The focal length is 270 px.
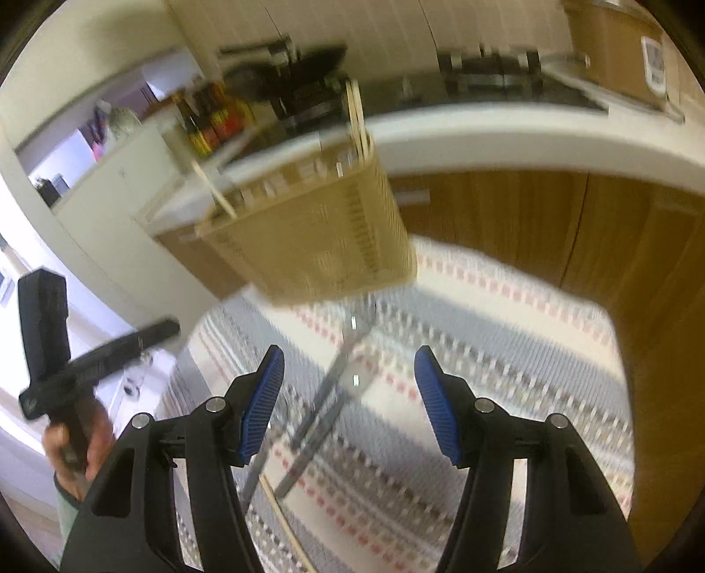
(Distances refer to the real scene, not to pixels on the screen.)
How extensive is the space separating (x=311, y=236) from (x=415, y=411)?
0.574 feet

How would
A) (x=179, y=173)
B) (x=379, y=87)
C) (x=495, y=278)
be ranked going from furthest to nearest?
(x=179, y=173) > (x=379, y=87) > (x=495, y=278)

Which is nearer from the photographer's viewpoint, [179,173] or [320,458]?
[320,458]

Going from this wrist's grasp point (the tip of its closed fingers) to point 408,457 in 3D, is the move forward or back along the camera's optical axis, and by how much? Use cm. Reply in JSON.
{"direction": "forward", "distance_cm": 5.2}

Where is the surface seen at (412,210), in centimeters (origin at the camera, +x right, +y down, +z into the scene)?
(8.9, -11.0, 37.6)

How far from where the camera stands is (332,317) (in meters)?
0.298

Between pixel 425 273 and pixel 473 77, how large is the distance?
40.7 cm

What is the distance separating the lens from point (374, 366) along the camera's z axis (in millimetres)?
243

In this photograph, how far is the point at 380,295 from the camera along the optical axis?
0.289 meters

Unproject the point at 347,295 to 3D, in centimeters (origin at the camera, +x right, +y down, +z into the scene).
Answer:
(-0.4, 0.9, 30.2)

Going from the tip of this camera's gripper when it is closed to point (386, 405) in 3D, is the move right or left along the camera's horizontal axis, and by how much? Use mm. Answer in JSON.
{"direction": "right", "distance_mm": 29}

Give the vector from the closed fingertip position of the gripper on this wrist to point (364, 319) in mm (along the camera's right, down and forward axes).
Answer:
(13, -2, 150)

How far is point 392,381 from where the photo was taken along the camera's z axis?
22.8 centimetres

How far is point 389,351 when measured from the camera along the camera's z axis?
24.6cm

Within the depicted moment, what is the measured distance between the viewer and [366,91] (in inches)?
19.78

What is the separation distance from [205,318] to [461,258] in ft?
1.289

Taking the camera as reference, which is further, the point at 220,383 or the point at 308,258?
the point at 220,383

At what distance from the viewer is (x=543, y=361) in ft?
0.580

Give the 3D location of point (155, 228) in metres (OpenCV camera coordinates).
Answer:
(-0.543, -0.162, 0.595)

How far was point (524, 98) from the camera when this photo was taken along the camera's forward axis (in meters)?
0.260

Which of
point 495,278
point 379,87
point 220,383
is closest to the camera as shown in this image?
point 495,278

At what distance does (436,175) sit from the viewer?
0.319 m

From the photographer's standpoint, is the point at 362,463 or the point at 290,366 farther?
the point at 290,366

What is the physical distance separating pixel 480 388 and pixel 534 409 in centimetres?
5.1

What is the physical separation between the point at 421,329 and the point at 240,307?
26.0 centimetres

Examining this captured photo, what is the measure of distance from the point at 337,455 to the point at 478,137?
1.148 ft

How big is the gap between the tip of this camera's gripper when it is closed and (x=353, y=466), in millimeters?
132
